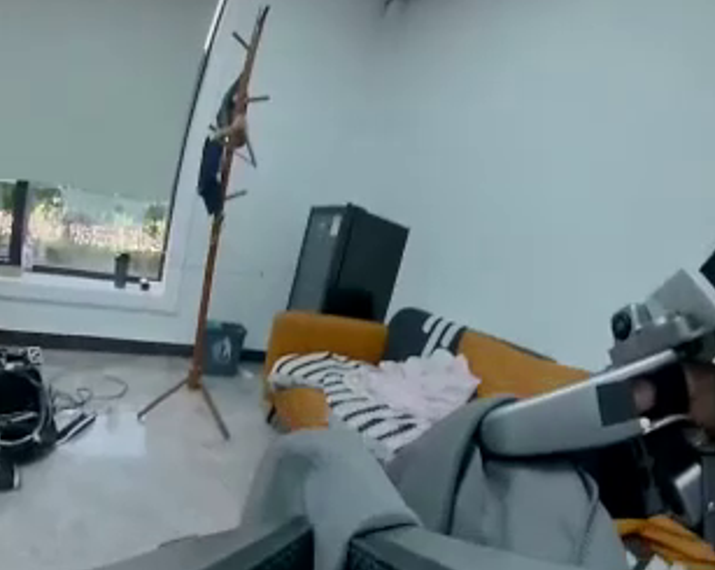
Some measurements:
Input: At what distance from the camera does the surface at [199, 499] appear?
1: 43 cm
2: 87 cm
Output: 2: 87 cm
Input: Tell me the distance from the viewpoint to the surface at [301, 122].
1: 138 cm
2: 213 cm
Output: 2: 213 cm
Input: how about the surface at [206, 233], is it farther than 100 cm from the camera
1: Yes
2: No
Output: 1: Yes
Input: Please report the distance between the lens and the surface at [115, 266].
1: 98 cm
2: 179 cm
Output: 2: 179 cm
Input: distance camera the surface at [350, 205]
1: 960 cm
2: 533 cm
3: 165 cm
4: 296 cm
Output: 3: 165 cm
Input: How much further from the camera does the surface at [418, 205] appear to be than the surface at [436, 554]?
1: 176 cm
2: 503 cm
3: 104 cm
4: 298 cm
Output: 1: 176 cm
